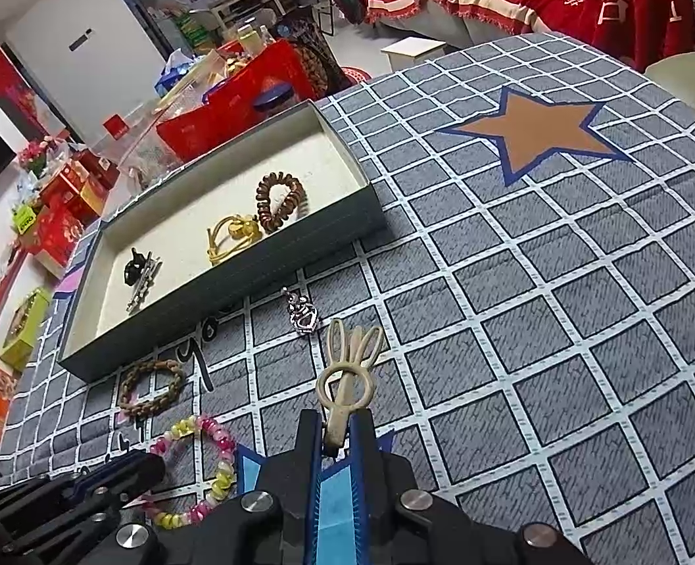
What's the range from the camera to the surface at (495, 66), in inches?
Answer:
15.4 in
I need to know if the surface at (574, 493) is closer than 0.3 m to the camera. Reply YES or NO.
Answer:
YES
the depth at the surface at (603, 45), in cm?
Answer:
63.1 cm
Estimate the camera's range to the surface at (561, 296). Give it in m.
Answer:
0.192 m
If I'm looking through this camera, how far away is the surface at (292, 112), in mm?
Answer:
405 mm
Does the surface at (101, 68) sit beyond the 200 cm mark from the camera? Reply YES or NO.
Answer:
YES
